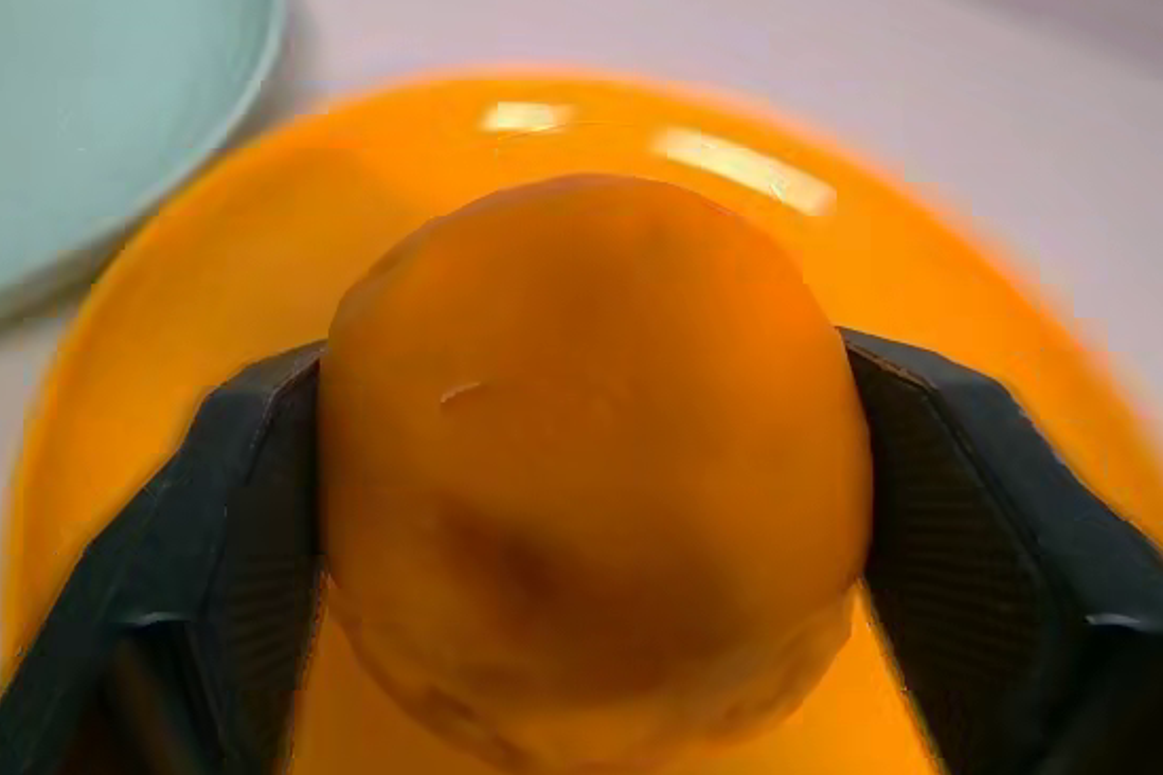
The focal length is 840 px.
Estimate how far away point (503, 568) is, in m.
0.07
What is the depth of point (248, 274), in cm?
16.5
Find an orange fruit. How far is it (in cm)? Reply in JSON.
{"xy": [594, 443], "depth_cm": 7.4}
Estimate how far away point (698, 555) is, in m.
0.07
